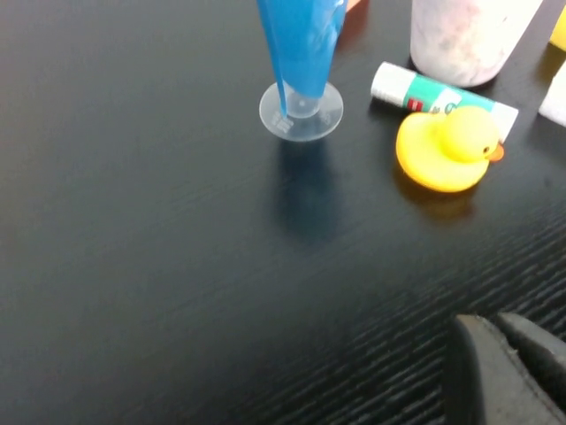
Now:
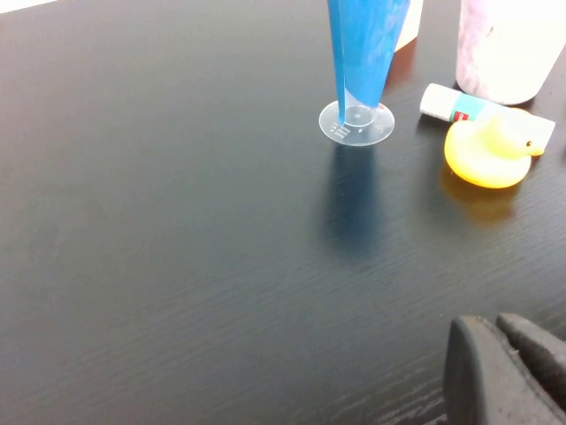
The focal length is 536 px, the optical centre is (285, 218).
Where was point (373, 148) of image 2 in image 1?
[320, 142]
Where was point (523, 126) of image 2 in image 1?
[480, 128]
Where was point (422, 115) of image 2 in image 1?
[373, 100]
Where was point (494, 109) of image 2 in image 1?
[452, 96]
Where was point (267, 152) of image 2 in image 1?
[203, 153]
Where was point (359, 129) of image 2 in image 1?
[304, 121]
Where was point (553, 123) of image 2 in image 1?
[516, 110]
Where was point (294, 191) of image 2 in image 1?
[234, 203]
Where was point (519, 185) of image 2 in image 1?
[476, 185]
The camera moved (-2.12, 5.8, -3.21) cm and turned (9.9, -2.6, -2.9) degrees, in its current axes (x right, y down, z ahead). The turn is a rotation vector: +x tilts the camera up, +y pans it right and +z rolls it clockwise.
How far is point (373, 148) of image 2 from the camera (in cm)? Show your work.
In image 1: (320, 142)
Lens distortion: small
Without the rotation = (320, 142) rotated by (-9.9, 2.6, 2.9) degrees = (346, 237)
Disparity in y = 237 - 148 = 89 px
Pixels from centre = 237 - 218 = 19 px
Depth = (focal length × move down - pixels from centre × move ahead) / disparity = (536 × 5.8 - 19 × (-3.21)) / 89 = (3108.8 - (-60.99)) / 89 = 3169.79 / 89 = 35.6 cm
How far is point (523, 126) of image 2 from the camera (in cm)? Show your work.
In image 1: (480, 128)
Lens distortion: small
Without the rotation = (480, 128) rotated by (-9.9, 2.6, 2.9) degrees = (507, 231)
Disparity in y = 231 - 126 = 105 px
Pixels from centre = 231 - 218 = 13 px
Depth = (focal length × move down - pixels from centre × move ahead) / disparity = (536 × 5.8 - 13 × (-3.21)) / 105 = (3108.8 - (-41.73)) / 105 = 3150.53 / 105 = 30.0 cm
